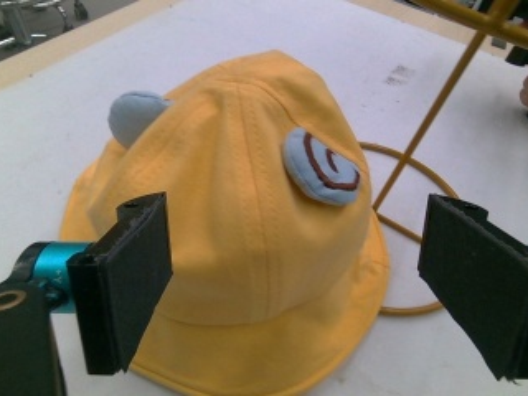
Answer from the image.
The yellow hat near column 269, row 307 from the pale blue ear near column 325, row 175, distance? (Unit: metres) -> 0.066 metres
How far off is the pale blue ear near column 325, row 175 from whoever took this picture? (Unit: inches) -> 6.3 inches
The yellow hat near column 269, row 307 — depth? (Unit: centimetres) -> 16.7 centimetres
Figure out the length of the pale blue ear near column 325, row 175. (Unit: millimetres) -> 41 millimetres
